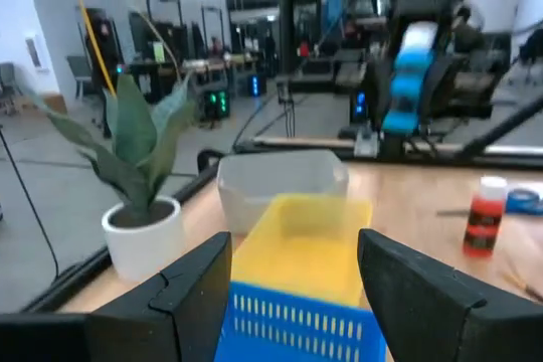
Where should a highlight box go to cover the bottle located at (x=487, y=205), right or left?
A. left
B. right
B. right
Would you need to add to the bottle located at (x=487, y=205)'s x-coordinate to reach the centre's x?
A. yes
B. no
B. no
